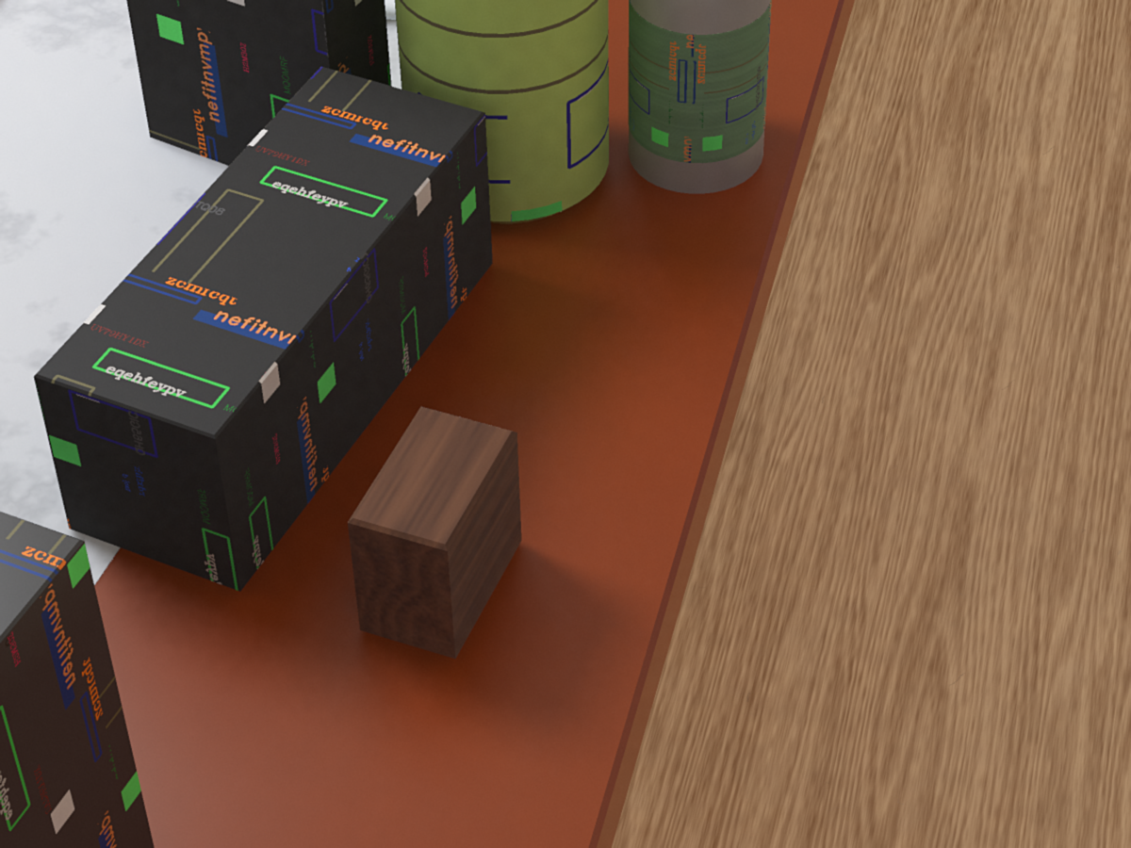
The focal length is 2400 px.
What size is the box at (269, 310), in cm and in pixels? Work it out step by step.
Real size ≈ 19.7 cm
Opposite edges: (95, 537), (433, 98)
Size in pixels = sqrt((433 - 95)^2 + (537 - 98)^2) = 554 px
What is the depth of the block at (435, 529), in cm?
77.6
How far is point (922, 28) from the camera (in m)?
2.398
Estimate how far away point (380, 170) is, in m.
0.830
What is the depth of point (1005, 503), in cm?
192.6
